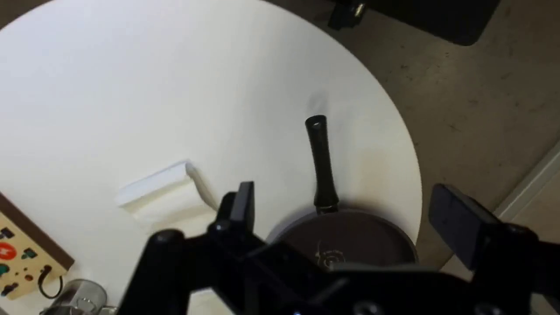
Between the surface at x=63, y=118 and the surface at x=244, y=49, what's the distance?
12.4 inches

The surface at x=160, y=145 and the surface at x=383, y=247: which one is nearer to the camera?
The surface at x=160, y=145

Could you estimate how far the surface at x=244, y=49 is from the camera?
19.2 inches

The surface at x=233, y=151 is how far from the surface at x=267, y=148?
2.3 inches

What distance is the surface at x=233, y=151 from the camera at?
21.8 inches

